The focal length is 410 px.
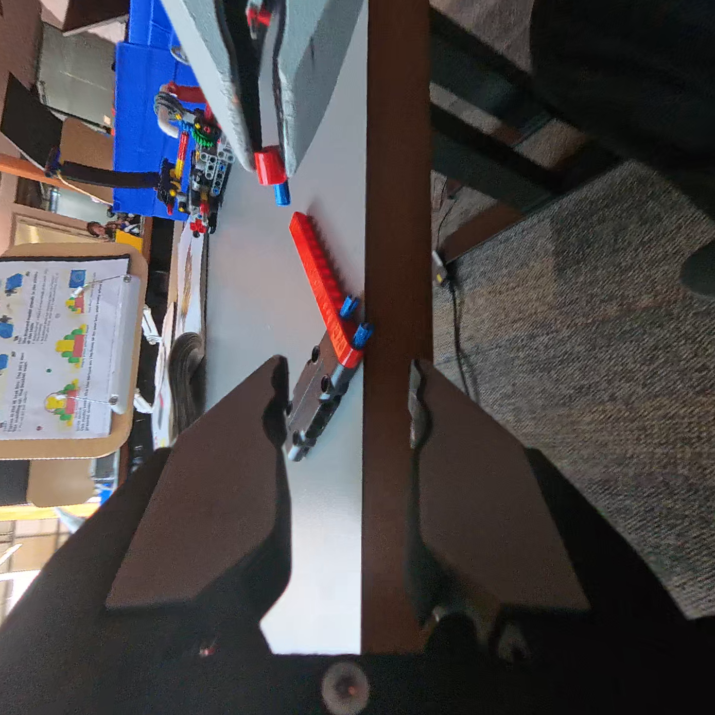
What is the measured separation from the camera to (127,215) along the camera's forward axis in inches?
93.85

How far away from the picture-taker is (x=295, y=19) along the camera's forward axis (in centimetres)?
9.8

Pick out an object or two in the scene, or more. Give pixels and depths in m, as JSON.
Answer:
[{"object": "grey-and-red beam assembly", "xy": [330, 337], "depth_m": 0.155}]

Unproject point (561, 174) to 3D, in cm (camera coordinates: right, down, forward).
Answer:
(40.7, -35.9, 88.8)

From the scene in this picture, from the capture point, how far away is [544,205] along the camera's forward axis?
91.2 cm

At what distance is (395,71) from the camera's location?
183 millimetres

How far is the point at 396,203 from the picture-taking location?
0.17 m

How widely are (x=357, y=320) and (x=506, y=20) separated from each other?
1288 millimetres

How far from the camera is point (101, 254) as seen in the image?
2.188 ft

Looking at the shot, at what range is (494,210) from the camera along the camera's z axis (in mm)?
1035

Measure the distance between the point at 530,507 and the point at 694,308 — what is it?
0.77m

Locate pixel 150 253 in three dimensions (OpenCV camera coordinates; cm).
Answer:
(-96.3, -46.6, 196.3)

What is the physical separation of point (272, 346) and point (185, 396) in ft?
0.66

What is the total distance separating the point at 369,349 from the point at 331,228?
0.07 m

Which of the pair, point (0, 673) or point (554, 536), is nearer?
point (0, 673)

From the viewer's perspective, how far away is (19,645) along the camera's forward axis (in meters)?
0.05
